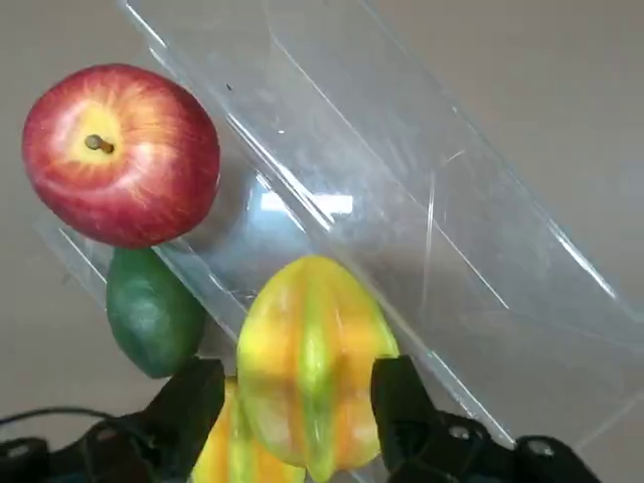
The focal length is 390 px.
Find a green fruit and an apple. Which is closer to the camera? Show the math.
Green fruit: at (157, 319), depth ≈ 23.0 cm
Apple: at (122, 143), depth ≈ 15.0 cm
Compare the depths: 15.0 < 23.0
Closer to the camera: apple
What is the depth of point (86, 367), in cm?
31.8
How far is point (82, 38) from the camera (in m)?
0.305
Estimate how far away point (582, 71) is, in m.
0.297
